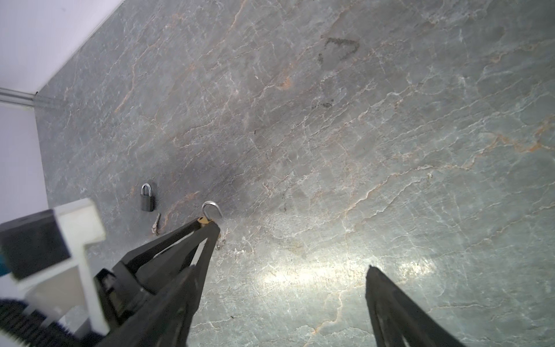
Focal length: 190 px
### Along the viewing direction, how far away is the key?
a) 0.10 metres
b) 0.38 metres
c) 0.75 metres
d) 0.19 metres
b) 0.38 metres

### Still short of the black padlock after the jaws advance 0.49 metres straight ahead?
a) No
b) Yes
a) No

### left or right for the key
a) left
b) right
a) left

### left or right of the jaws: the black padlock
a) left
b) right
a) left

